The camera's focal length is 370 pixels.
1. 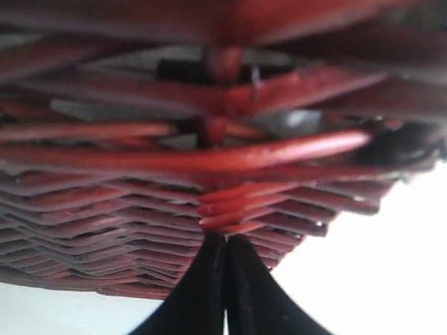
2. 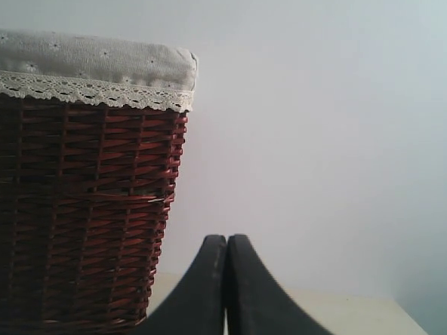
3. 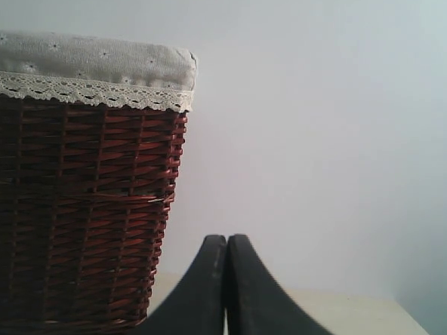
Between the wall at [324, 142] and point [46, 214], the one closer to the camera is point [46, 214].
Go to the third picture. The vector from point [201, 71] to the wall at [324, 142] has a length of 249 millimeters.
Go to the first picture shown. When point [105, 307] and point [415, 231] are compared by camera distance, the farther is point [415, 231].
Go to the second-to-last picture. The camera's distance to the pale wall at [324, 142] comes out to 659 millimeters.
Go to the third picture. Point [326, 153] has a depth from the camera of 663 millimeters.
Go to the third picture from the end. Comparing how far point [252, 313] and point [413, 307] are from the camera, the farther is point [413, 307].
